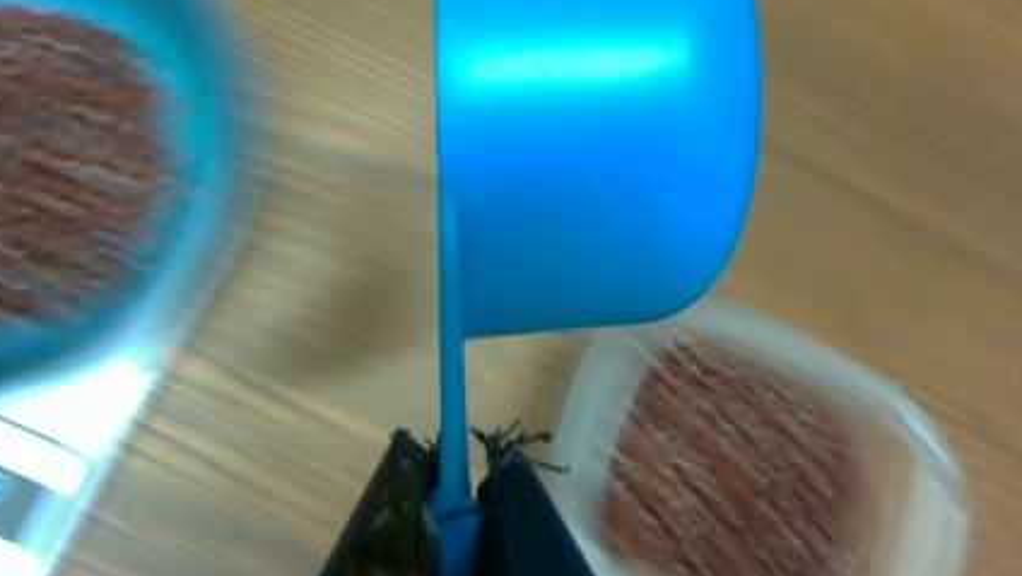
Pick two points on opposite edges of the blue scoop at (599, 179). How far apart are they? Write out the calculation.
Real size ≈ 4.2 cm
Endpoints: (438, 182), (752, 178)
Size in the image = √((752 - 438)² + (182 - 178)²) = 314 px
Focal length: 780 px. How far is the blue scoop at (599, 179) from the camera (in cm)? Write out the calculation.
Depth = focal length · real size / size in the image = 780 · 4.2 / 314 = 10.4 cm
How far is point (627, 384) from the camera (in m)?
0.31
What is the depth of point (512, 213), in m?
0.10
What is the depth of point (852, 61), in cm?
42.8
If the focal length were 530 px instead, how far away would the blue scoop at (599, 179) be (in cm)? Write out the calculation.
Depth = focal length · real size / size in the image = 530 · 4.2 / 314 = 7.1 cm
